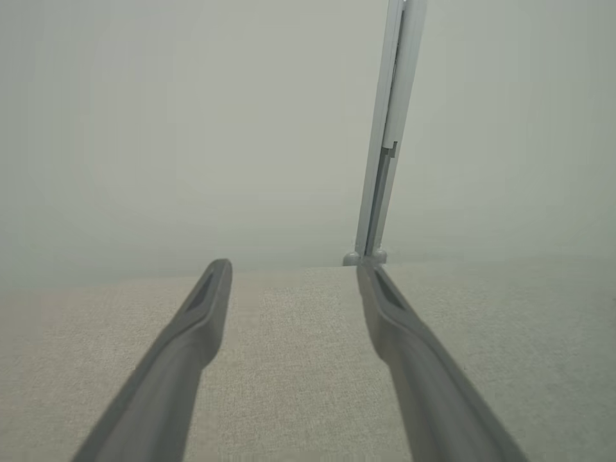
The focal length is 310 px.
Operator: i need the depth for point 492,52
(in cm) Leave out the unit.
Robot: 67.0
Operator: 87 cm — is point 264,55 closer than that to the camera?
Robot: Yes
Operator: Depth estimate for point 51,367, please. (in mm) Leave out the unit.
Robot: 264
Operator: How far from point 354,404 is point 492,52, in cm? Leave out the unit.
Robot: 75.4
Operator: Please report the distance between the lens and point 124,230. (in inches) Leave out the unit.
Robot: 25.1
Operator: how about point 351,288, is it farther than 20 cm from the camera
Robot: Yes
